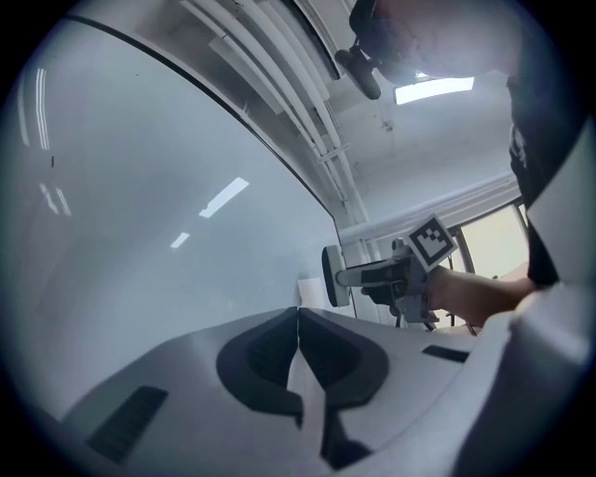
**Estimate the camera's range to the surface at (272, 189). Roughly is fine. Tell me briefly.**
The distance between the lens and the surface at (272, 189) is 28 cm.

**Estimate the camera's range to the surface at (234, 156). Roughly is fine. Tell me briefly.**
The distance between the lens and the surface at (234, 156) is 20 cm.

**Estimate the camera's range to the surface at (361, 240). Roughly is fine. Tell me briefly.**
The distance between the lens and the surface at (361, 240) is 215 cm.

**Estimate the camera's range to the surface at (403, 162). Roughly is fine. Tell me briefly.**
The distance between the lens and the surface at (403, 162) is 210 cm.

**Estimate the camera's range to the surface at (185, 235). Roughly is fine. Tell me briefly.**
The distance between the lens and the surface at (185, 235) is 11 cm.

